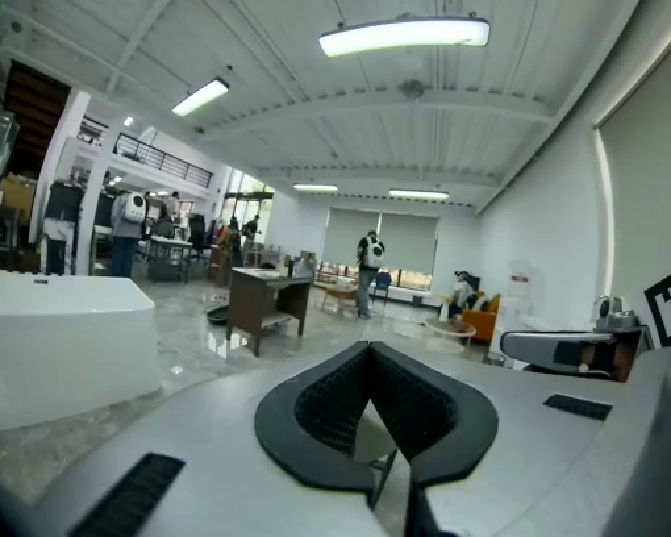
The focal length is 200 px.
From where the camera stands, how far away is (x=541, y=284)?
1529 mm

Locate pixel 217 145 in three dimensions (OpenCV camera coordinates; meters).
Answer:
(-2.453, -2.374, 3.333)

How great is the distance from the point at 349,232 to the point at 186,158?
4.670 metres

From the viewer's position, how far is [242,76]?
163.2 cm

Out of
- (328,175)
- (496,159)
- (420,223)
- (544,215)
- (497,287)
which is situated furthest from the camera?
(420,223)

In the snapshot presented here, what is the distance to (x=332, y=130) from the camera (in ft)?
8.479

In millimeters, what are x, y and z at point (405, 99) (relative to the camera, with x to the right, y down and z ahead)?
(658, -1685, 1484)

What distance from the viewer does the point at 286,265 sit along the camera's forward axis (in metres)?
2.015

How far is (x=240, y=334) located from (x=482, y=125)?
3764mm

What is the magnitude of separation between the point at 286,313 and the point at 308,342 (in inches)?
18.17

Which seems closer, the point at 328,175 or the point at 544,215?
the point at 544,215

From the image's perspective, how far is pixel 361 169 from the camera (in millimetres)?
3650

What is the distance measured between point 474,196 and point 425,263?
2.069 meters

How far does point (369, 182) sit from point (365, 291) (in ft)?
8.262

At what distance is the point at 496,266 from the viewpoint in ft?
9.748

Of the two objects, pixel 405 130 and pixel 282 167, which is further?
pixel 282 167

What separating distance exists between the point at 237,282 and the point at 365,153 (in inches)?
111.69

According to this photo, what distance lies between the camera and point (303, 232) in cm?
541.8

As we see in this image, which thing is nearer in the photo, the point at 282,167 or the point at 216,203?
the point at 282,167

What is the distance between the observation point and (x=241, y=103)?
6.991 feet

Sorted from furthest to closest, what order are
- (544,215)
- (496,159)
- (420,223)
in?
(420,223), (496,159), (544,215)

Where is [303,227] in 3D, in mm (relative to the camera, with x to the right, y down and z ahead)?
(-901, -1128, 5415)

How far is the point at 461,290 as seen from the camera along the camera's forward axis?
3044mm
